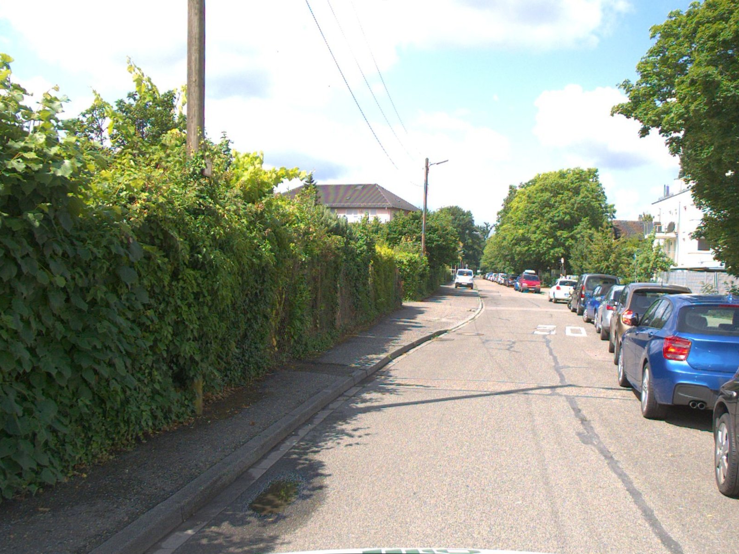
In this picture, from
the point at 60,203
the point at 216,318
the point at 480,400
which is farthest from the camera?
the point at 480,400

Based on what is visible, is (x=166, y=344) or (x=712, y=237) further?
(x=712, y=237)

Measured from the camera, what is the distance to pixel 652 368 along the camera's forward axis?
343 inches

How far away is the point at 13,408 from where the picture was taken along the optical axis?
431cm

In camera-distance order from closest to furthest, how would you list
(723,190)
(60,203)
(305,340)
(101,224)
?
(60,203)
(101,224)
(305,340)
(723,190)

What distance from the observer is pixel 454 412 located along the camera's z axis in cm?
870

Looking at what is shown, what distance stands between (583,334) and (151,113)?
1553 centimetres

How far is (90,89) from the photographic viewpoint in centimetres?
807

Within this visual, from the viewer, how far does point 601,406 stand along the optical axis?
9.15m

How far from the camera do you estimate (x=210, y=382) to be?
26.1 feet

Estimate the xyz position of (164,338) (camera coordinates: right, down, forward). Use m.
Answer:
(-1.73, 0.49, 6.35)

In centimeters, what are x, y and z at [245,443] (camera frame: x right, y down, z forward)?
(-108, 139, 658)

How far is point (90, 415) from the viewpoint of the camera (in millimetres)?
5264

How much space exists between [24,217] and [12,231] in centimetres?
33

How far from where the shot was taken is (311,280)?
1305 centimetres

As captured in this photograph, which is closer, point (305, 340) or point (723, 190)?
point (305, 340)

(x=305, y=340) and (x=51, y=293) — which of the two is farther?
(x=305, y=340)

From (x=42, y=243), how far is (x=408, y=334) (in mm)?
13846

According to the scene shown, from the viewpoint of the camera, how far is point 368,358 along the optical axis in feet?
41.9

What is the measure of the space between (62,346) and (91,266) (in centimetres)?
55

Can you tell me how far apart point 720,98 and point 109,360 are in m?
21.2

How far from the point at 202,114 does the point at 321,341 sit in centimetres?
694

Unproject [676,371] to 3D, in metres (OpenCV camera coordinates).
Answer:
(3.31, 0.97, 7.98)
